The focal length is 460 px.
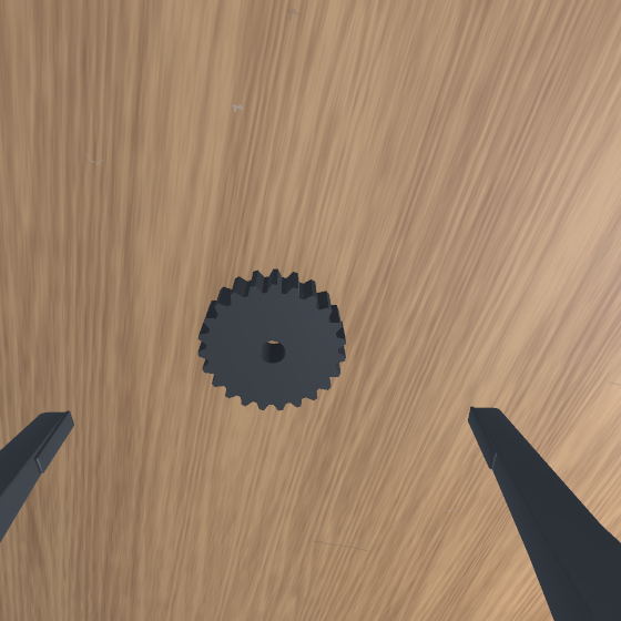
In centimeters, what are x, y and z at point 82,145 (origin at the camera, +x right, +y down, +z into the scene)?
(-5.8, -4.2, 11.7)

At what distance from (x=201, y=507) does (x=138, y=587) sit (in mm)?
59

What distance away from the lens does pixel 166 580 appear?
0.199m

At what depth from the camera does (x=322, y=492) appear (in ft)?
0.581

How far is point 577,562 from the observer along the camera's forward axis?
0.256 ft

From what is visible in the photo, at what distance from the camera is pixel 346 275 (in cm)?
13.6

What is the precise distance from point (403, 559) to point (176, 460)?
0.349ft

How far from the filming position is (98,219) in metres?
0.126

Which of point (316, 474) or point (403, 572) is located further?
point (403, 572)

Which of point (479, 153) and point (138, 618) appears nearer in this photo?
point (479, 153)

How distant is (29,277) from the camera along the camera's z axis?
0.133 metres

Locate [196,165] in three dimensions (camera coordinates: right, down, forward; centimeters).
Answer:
(-3.0, -3.8, 12.0)

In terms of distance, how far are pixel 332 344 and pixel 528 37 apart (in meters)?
0.090

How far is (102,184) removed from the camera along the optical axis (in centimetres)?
12.2

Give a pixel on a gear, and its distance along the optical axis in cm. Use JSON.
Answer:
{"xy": [278, 322], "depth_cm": 13.0}

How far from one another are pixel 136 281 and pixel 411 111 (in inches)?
3.48

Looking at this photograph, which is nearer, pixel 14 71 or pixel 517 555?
pixel 14 71

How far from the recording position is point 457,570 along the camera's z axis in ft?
0.662
